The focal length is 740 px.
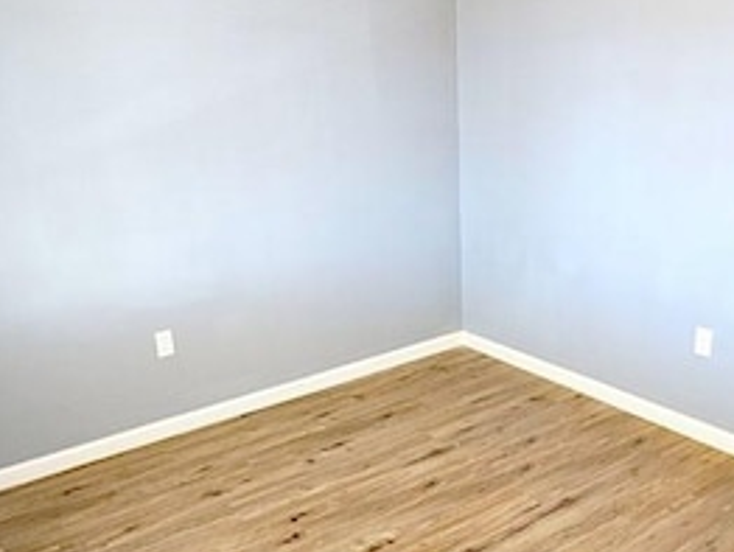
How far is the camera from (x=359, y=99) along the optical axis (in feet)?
11.6

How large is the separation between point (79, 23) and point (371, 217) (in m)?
1.50

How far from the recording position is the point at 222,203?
3.25m

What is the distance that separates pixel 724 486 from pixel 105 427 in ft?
8.14

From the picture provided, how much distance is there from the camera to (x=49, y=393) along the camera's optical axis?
9.84ft

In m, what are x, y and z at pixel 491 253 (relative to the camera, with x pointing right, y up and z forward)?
(0.67, 0.11, 3.87)

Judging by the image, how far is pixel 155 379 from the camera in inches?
127

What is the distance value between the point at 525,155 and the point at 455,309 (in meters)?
0.99

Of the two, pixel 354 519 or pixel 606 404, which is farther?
pixel 606 404

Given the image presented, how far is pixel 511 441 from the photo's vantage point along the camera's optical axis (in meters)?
3.05

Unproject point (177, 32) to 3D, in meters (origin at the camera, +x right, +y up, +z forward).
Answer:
(-0.72, 0.94, 3.02)

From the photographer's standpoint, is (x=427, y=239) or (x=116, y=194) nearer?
(x=116, y=194)

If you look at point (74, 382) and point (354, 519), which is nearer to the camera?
point (354, 519)

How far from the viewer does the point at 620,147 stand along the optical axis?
308 cm

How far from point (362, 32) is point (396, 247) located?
1.04m

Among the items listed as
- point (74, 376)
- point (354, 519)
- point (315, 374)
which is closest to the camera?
point (354, 519)

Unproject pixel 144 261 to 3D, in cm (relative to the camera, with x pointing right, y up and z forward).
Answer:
(-90, 4, 311)

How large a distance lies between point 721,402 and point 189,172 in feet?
7.77

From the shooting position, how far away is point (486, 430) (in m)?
3.16

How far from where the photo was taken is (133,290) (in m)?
3.11

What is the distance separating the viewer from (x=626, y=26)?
296cm

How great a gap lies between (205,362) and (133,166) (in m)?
0.90

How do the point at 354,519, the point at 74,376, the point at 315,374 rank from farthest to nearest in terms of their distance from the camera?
the point at 315,374 → the point at 74,376 → the point at 354,519
